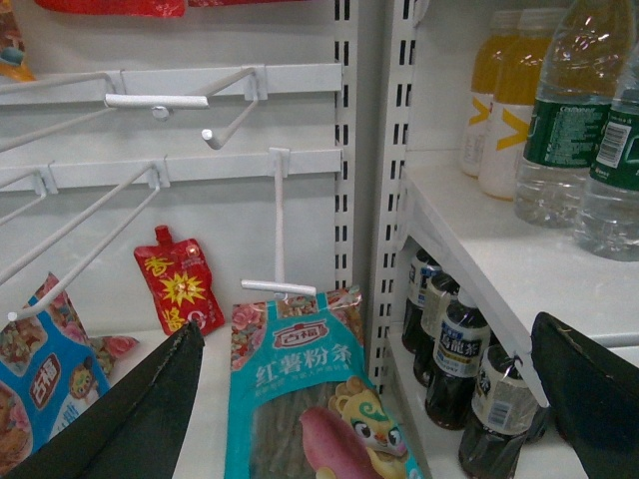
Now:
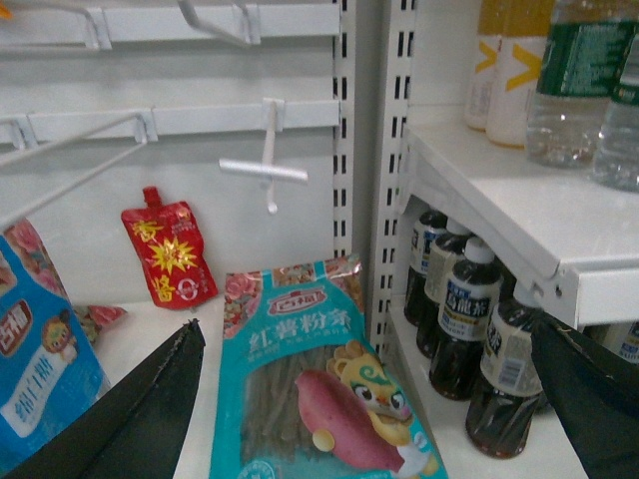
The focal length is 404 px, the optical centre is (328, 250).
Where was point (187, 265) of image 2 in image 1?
[196, 298]
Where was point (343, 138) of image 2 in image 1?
[345, 179]
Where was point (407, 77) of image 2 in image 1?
[405, 124]
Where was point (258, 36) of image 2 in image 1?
[265, 93]
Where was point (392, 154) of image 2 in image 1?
[391, 193]
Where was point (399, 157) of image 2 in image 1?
[398, 196]
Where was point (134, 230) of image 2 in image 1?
[146, 265]
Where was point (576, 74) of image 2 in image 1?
[558, 147]
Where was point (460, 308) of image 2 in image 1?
[454, 348]
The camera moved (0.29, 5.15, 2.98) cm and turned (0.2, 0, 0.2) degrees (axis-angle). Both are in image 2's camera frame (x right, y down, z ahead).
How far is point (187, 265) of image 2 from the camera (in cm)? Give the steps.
Same point in image 1: (196, 298)
Lens distortion: small
With the camera's turn undone = (196, 298) rotated by (-0.2, 0, -0.2) degrees = (196, 300)
Shift in y = 300 - 265 = 35 px
Pixels from centre = 300 - 250 = 50 px
Depth = (focal length * move down - pixels from centre * move ahead) / shift = (404 * 5.15 - 50 * 2.98) / 35 = (2080.6 - 149) / 35 = 1931.6 / 35 = 55.2 cm
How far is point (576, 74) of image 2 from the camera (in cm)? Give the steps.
Same point in image 1: (558, 147)
Lens distortion: small
With the camera's turn undone = (558, 147) rotated by (-0.2, 0, -0.2) degrees = (557, 148)
Shift in y = 148 - 74 = 74 px
Pixels from centre = 148 - 250 = -102 px
Depth = (focal length * move down - pixels from centre * move ahead) / shift = (404 * 5.15 - (-102) * 2.98) / 74 = (2080.6 - (-303.96)) / 74 = 2384.56 / 74 = 32.2 cm
